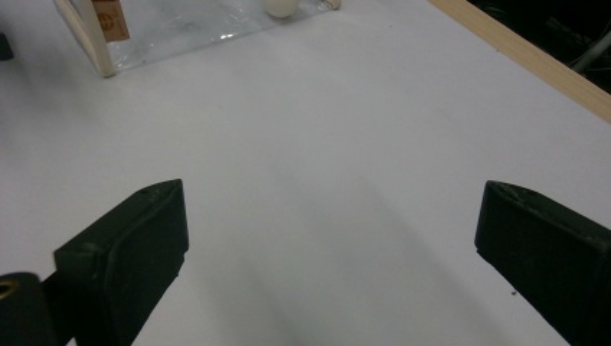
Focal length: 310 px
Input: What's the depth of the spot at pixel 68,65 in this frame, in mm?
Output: 256
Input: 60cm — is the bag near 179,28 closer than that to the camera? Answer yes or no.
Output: yes
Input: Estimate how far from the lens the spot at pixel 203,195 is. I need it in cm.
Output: 20.5
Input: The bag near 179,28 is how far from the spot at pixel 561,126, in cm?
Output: 36.7
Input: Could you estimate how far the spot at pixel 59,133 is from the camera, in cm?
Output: 21.9
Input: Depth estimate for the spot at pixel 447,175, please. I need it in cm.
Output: 23.7
